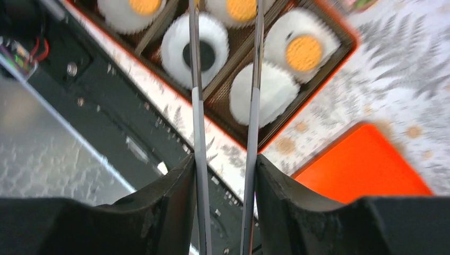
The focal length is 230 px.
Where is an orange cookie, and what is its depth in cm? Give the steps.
Position in the image: (303, 50)
Edge pixels: (285, 53), (322, 53)
Apparent size = 322 - 285 = 37 px
Real size ≈ 5.0 cm
Depth = focal length * real size / apparent size = 230 * 5.0 / 37 = 31.1 cm
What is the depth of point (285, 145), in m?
0.365
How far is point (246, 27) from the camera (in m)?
0.315
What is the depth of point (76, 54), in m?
0.341
